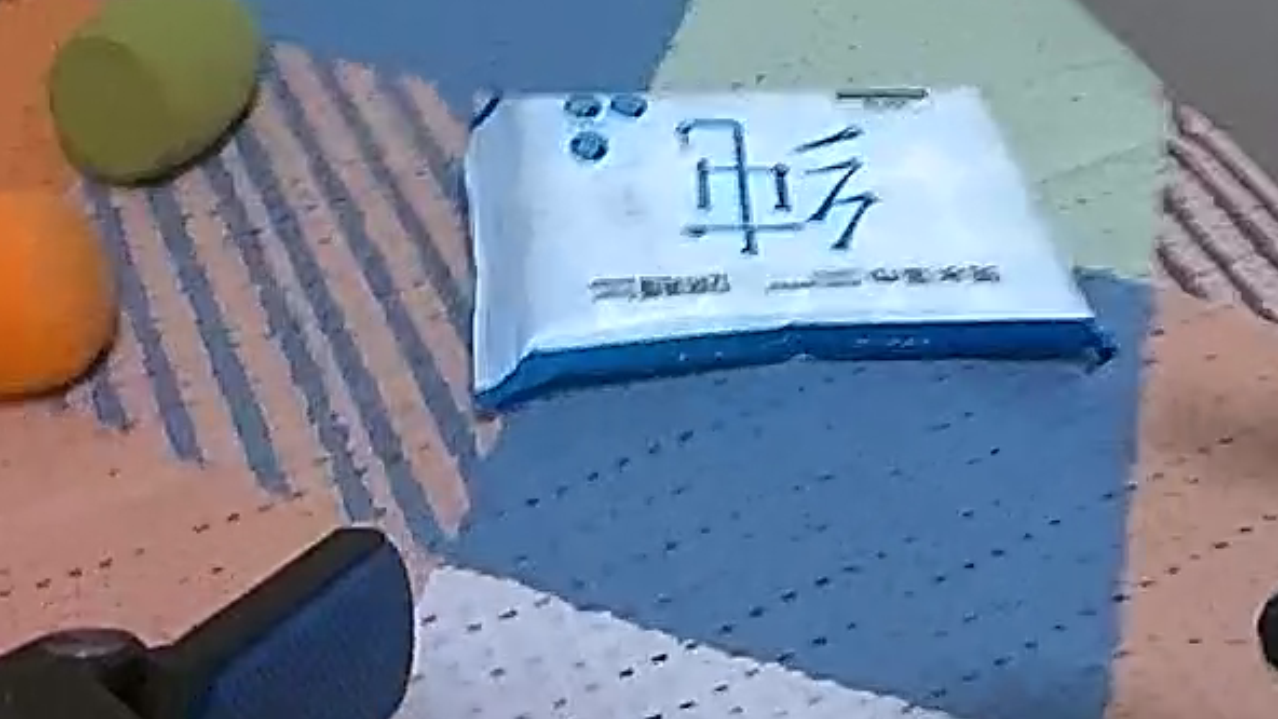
How long is it, the white tissue pack seen at (678,229)? (in centimetres) Roughly is fine.
I'd guess 12 cm.
Between the green sponge seen at (152,83) and the patterned cloth seen at (799,668), which is further from where the shot was taken?
My answer is the green sponge.
How far does the camera sit from the orange ball seen at (7,307)? (in centimetres) Roughly is fine.
I'd estimate 27 cm.
